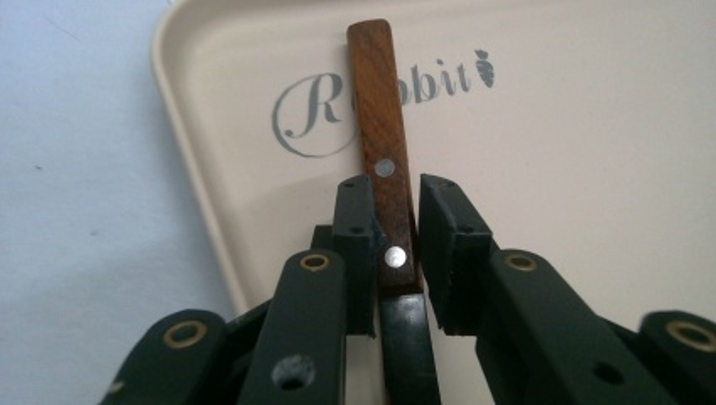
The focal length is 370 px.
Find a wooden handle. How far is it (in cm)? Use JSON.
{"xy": [379, 113], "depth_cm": 10.7}
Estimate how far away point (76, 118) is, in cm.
10.9
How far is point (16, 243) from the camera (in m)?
0.09
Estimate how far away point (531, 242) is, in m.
0.13
